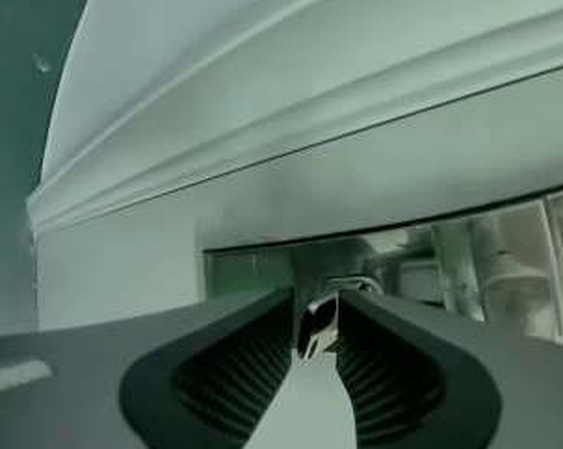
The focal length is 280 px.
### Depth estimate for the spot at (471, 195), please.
12cm

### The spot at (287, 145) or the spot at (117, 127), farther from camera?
the spot at (117, 127)

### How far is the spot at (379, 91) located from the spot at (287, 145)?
7cm

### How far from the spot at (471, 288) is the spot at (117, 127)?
37cm

